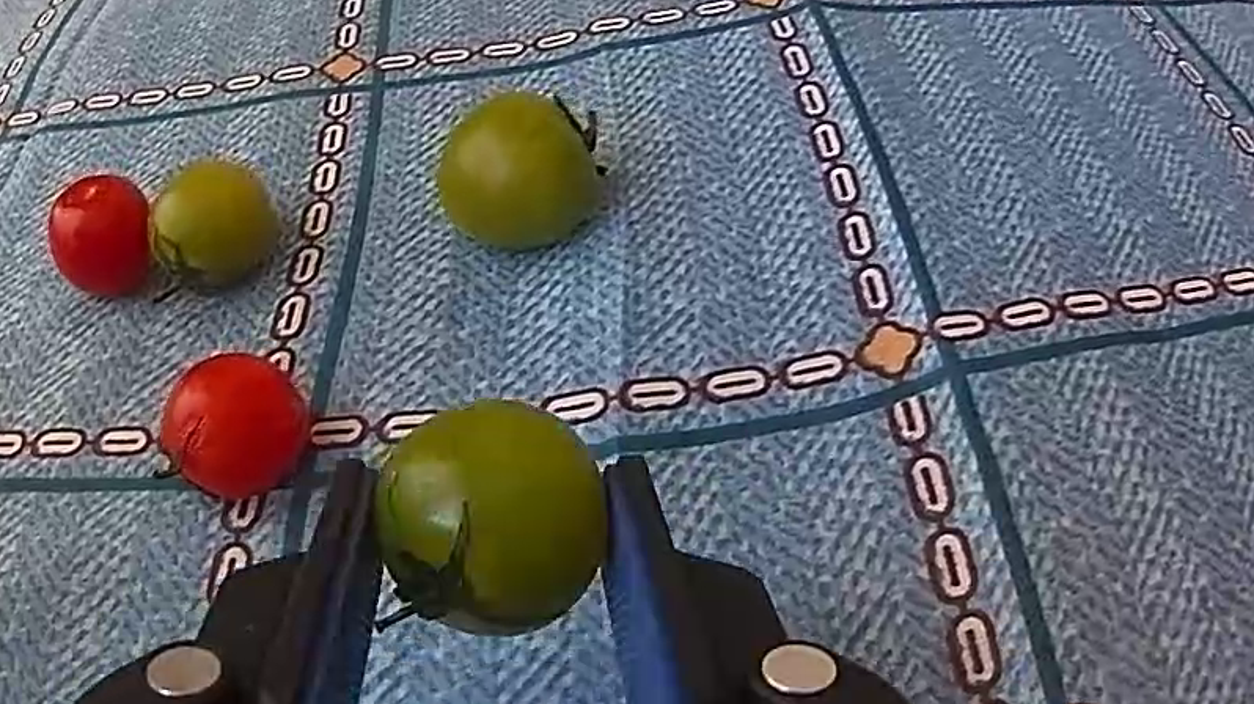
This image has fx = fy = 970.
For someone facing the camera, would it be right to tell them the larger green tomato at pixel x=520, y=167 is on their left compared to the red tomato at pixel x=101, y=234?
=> yes
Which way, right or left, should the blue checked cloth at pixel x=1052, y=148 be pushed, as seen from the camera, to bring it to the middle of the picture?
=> left
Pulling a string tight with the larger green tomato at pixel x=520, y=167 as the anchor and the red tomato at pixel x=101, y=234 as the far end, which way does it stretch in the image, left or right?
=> left
